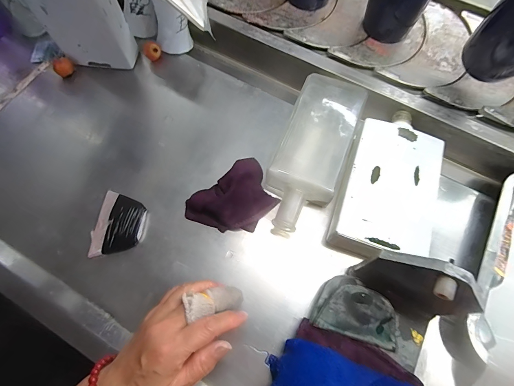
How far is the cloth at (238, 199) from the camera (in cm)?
37.0
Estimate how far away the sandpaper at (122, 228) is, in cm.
37.6
